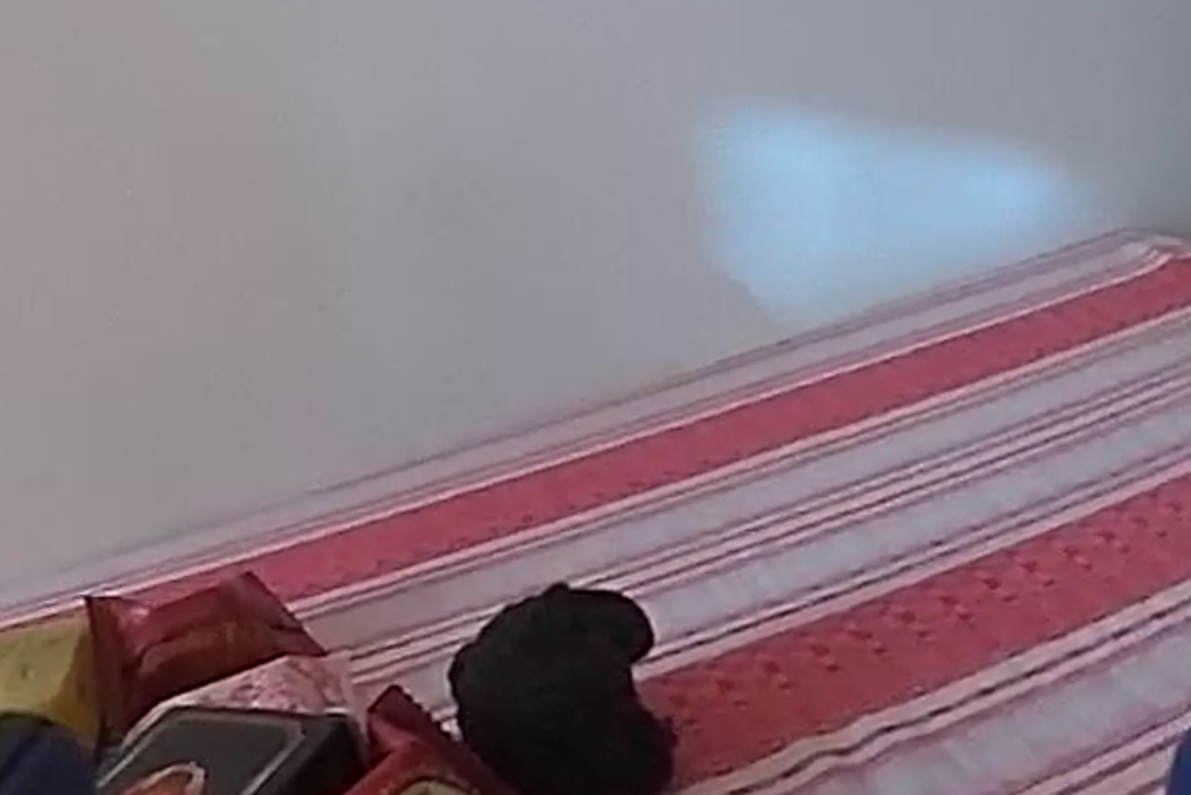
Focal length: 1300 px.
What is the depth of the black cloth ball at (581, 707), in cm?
32.6
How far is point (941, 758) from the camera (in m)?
0.301
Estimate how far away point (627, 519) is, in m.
0.464
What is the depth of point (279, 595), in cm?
46.2
